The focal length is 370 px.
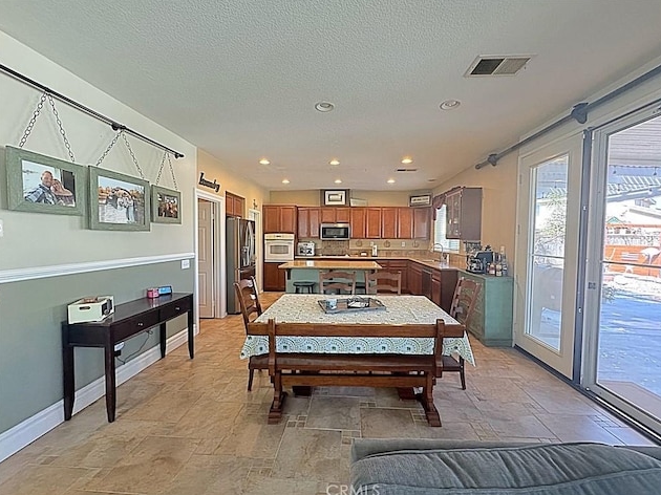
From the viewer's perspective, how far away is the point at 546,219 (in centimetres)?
403

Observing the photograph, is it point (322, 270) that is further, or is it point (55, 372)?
point (322, 270)

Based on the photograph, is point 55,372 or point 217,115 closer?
point 55,372

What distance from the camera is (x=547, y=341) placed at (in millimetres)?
3948

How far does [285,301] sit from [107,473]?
184 centimetres

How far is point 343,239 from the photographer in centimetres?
947

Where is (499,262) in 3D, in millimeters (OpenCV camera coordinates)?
(2295, 206, 5016)

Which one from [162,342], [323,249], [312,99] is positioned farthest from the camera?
[323,249]

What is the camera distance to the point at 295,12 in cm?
201

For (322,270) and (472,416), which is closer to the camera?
(472,416)

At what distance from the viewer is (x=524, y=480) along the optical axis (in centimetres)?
76

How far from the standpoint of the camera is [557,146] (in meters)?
3.72

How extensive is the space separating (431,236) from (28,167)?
8.15 m

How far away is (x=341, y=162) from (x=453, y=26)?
385 cm

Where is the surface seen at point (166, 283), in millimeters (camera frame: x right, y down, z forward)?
(-1883, 415, 4258)

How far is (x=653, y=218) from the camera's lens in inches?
104

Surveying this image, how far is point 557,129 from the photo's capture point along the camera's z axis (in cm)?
373

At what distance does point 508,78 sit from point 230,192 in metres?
4.87

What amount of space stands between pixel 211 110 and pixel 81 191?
1373mm

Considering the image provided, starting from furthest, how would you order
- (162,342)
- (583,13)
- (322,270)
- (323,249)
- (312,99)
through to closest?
(323,249)
(322,270)
(162,342)
(312,99)
(583,13)

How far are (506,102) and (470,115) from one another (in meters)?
0.40

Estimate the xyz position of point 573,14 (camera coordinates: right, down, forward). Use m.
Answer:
(1.31, -1.26, 2.00)

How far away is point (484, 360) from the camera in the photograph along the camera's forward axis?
4.15 meters
